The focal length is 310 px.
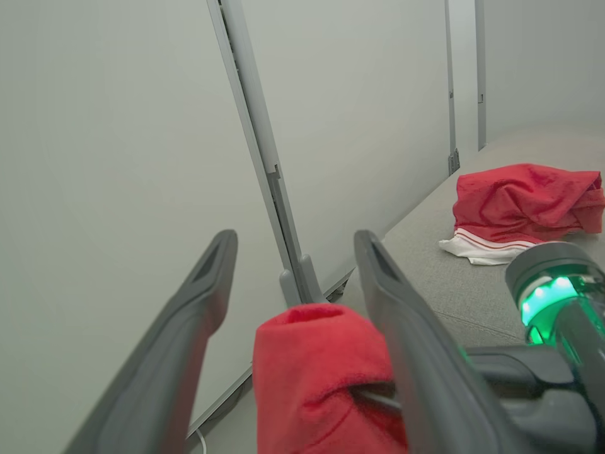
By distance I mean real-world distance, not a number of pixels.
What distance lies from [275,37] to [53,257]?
59.7 cm

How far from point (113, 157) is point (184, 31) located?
0.837ft

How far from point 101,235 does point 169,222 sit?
111 millimetres

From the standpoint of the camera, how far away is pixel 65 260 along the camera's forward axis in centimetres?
45.6

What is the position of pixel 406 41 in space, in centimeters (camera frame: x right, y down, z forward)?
(36.8, -65.3, 104.7)

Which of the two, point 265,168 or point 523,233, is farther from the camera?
point 265,168

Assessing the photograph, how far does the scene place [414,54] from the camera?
1099 mm

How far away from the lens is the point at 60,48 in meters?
0.409

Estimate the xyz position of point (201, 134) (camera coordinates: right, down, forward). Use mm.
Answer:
(-191, -177, 581)

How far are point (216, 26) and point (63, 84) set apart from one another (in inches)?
11.41

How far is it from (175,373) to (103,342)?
22.19 inches

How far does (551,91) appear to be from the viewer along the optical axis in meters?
1.104

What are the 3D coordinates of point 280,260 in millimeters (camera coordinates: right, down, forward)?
(-54, 83, 784)

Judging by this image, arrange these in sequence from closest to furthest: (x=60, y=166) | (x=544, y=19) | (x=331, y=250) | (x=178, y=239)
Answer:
(x=60, y=166)
(x=178, y=239)
(x=331, y=250)
(x=544, y=19)

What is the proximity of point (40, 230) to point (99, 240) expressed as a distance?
7.8 cm

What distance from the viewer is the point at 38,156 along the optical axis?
414 mm

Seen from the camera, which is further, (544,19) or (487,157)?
(544,19)

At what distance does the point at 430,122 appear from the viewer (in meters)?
1.280

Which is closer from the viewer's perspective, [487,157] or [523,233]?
[523,233]

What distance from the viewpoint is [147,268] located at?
0.545 metres

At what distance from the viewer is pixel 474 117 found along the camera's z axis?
1.374 meters

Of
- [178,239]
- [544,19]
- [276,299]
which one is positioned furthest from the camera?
[544,19]

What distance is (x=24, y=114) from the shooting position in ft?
1.296
